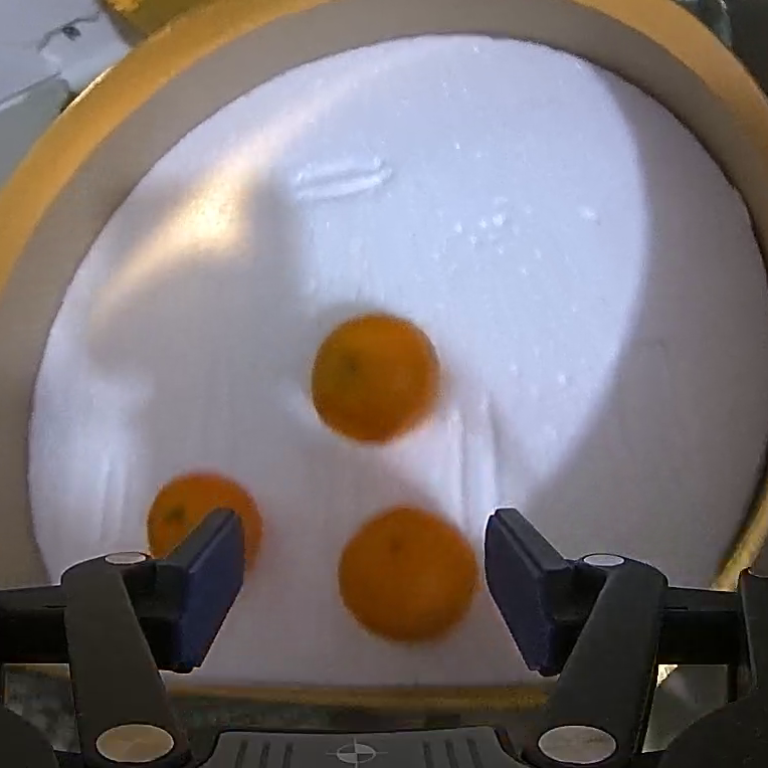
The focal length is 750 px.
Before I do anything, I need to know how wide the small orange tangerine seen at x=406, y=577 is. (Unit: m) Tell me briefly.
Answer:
Just about 0.044 metres.
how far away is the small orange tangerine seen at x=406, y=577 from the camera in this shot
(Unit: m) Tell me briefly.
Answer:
About 0.228 metres from the camera.
